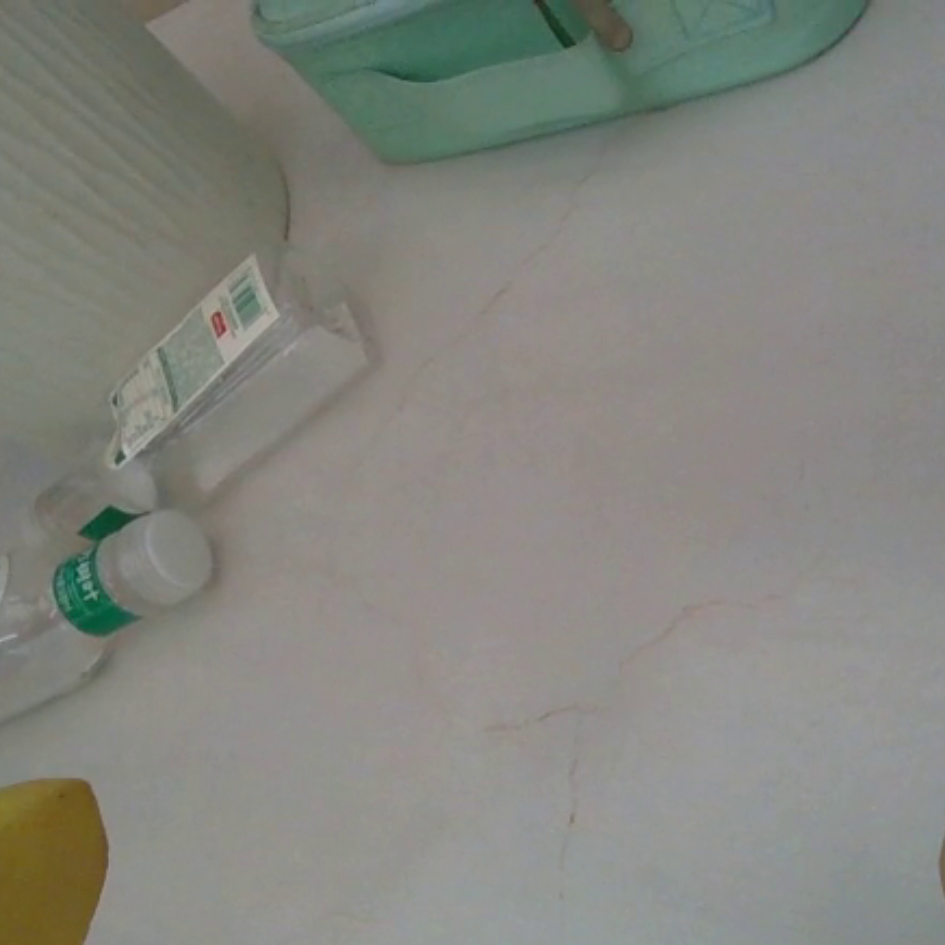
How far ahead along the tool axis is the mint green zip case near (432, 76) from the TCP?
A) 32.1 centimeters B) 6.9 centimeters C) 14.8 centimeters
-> A)
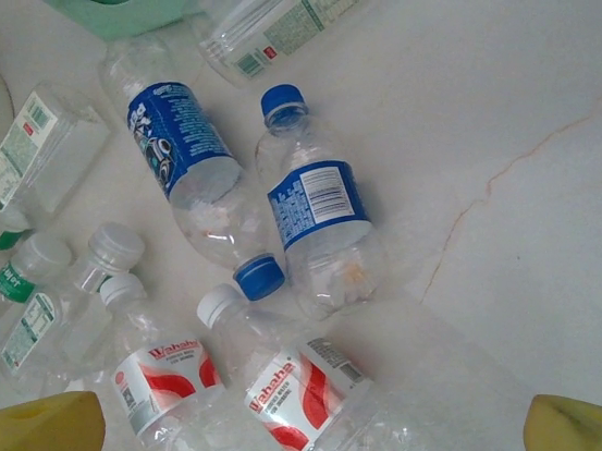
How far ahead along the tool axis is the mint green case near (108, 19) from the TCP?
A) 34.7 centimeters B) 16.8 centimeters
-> A)
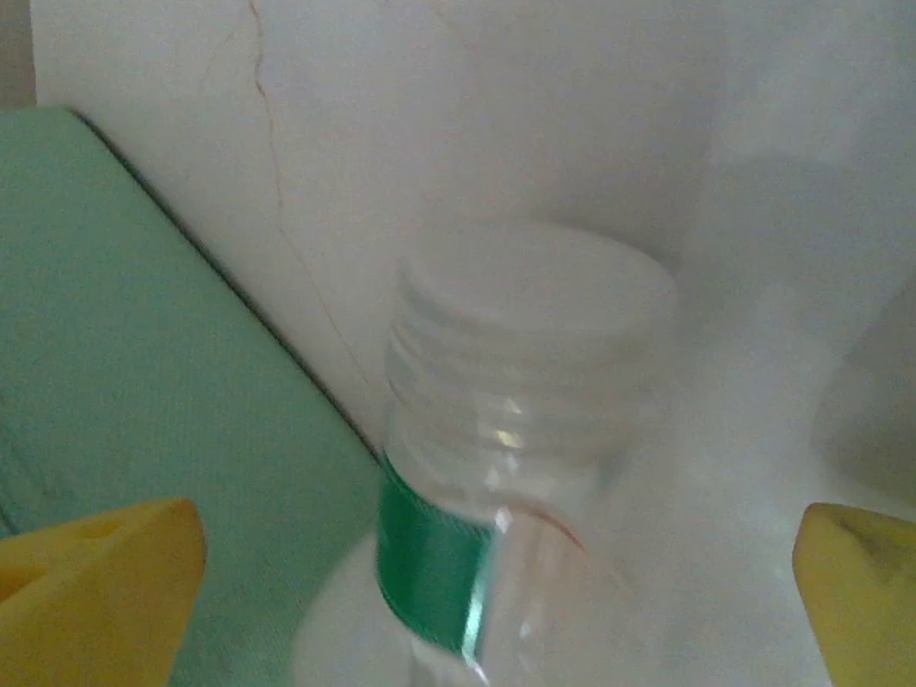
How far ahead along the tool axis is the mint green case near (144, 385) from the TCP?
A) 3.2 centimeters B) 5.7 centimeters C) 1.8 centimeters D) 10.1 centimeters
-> B)
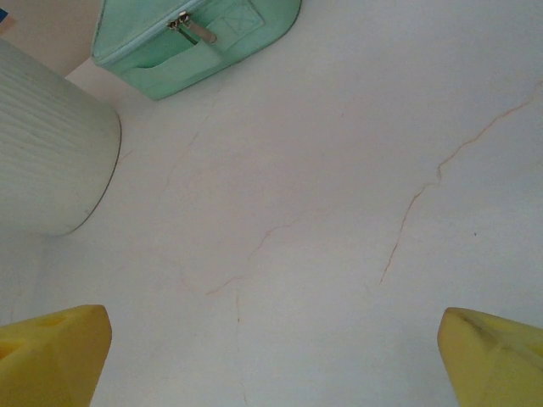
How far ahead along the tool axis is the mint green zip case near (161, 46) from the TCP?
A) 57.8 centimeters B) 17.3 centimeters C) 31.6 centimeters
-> C)
